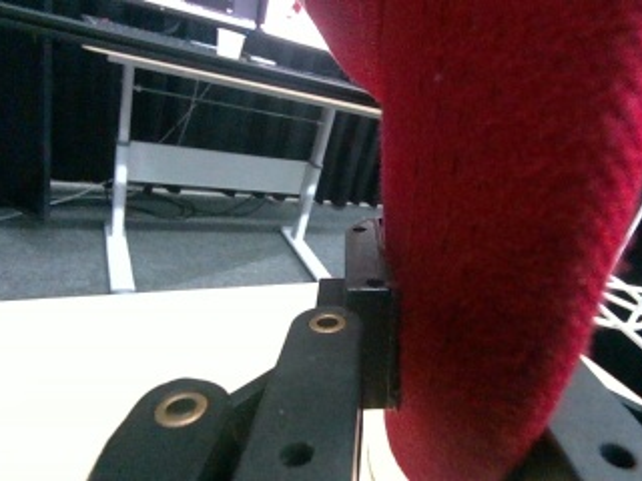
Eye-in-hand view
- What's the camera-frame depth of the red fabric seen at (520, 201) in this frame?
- 50mm
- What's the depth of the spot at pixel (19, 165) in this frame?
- 1418mm
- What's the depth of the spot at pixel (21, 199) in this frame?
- 1460mm
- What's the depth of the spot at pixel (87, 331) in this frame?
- 409mm
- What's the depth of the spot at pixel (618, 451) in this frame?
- 50mm
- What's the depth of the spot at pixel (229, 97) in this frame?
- 1797mm
